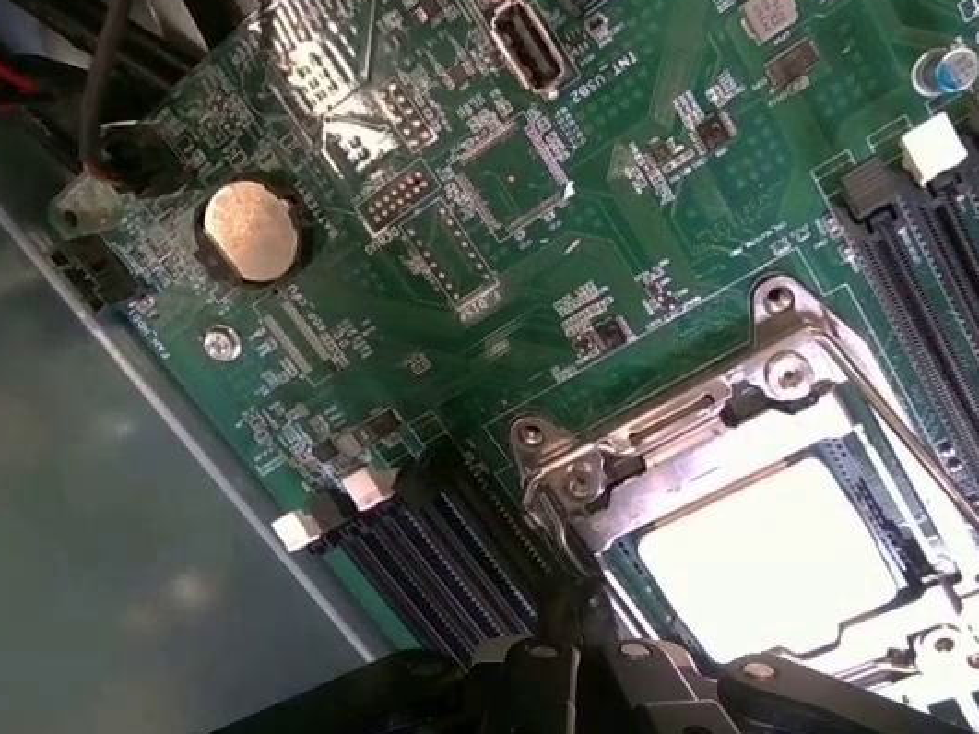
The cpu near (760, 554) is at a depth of 15 cm.
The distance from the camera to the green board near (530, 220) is 14 cm.
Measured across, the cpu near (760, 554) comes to 4 cm.
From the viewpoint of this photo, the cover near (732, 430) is 14 cm away.
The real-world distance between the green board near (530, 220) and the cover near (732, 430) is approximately 6 cm.
